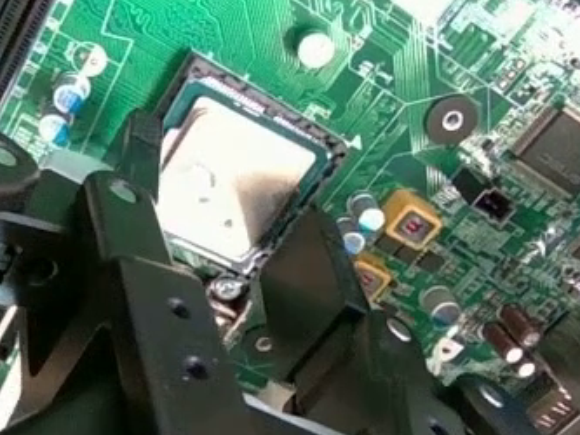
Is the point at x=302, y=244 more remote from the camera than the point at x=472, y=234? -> No
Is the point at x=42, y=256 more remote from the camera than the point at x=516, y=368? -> No
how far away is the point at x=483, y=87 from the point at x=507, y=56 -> I get 8 mm.
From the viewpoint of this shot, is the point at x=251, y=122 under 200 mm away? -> Yes
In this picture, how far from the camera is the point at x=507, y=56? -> Looks like 158 mm.
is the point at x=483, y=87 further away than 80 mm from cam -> Yes
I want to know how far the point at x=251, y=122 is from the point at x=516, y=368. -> I'd say 99 mm.
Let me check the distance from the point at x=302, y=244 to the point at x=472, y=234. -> Estimated: 53 mm.
